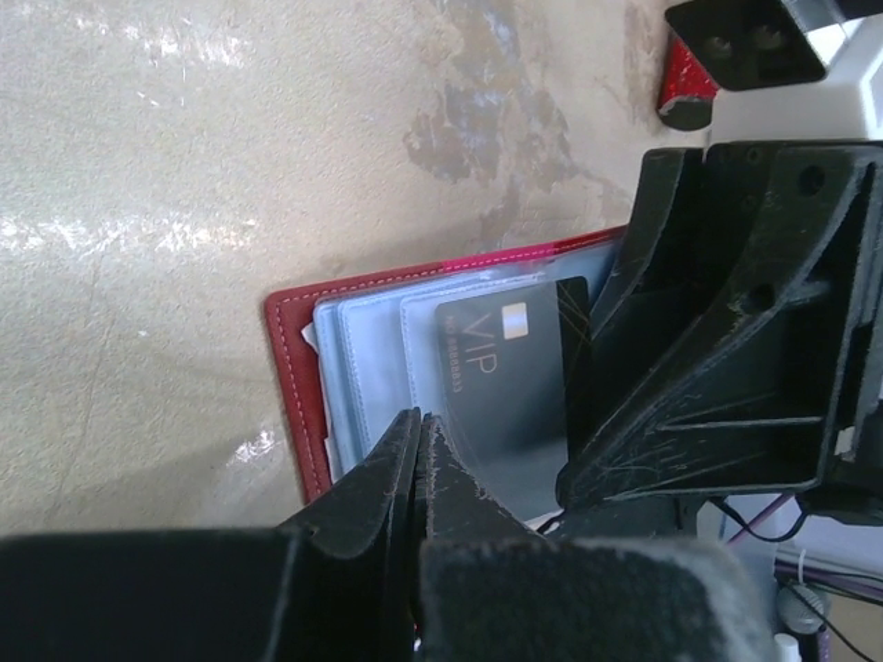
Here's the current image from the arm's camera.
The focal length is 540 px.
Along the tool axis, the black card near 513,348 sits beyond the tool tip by 34 millimetres.
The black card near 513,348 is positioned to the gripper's right.
